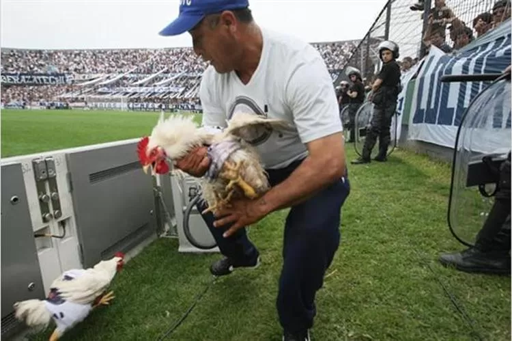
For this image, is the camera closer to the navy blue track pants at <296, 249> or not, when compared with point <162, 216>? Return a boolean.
True
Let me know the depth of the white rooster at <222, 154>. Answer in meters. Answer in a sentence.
The white rooster at <222, 154> appears at a camera distance of 1.563 m.
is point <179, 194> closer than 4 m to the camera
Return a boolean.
True
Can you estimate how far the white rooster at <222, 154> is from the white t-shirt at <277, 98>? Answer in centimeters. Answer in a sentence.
The vector from the white t-shirt at <277, 98> to the white rooster at <222, 154> has a length of 33.3 cm.
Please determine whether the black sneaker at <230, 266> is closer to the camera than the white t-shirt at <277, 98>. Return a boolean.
False
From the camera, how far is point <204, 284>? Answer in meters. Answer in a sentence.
The distance between the lens and point <204, 284> is 2.363 m.
